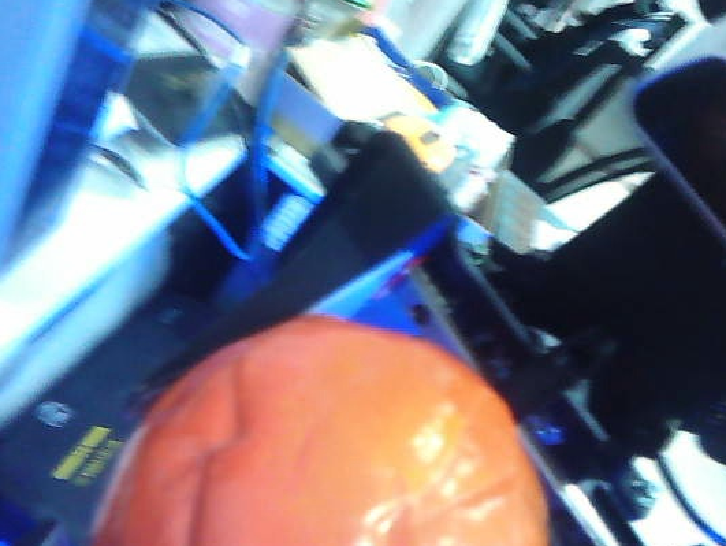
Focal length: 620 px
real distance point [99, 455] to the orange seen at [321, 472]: 631 millimeters
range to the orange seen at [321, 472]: 78 millimeters
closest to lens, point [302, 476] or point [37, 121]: point [302, 476]
